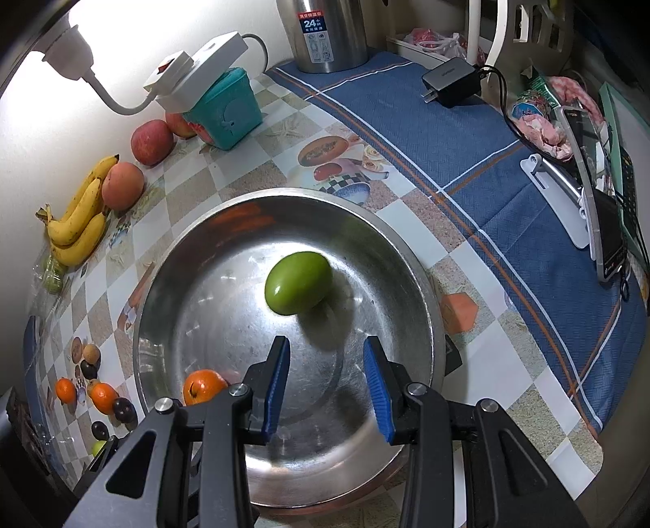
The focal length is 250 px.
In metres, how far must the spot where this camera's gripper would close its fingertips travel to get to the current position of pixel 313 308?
0.054

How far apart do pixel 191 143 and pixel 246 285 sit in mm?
268

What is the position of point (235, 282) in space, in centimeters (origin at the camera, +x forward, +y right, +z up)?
(20.0, -7.4, -0.2)

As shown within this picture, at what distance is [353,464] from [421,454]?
109 millimetres

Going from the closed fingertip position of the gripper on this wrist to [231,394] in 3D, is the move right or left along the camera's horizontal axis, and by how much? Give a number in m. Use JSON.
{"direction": "left", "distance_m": 0.033}

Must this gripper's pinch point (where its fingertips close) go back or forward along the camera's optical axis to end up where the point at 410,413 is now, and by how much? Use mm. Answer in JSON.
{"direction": "back", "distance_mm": 62}

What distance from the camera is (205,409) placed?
72 mm

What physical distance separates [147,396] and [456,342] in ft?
0.799

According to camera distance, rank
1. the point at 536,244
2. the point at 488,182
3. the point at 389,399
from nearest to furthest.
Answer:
the point at 389,399, the point at 536,244, the point at 488,182

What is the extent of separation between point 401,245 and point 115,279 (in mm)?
328

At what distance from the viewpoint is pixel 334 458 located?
0.138 m

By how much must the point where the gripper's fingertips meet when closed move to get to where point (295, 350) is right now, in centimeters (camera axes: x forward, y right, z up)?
(4.4, -2.1, -1.4)

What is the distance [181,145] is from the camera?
303mm

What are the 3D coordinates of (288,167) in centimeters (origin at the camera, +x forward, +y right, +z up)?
(22.9, -3.5, 11.1)

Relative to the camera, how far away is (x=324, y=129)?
0.239m

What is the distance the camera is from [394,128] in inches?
8.84

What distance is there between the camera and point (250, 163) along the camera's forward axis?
0.244 m

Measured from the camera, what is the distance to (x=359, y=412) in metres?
0.150

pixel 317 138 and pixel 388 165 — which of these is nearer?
pixel 388 165

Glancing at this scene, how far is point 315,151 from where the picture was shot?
230 millimetres

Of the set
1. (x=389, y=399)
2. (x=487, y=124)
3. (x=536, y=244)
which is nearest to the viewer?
(x=389, y=399)

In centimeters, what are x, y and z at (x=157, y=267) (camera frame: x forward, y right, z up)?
(18.3, -14.6, 1.0)

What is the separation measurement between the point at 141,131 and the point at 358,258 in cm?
37.8

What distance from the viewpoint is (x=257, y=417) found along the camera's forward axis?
0.229 ft

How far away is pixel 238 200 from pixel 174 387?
169 mm

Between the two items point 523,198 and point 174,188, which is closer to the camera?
point 523,198

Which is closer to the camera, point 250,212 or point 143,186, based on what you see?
point 250,212
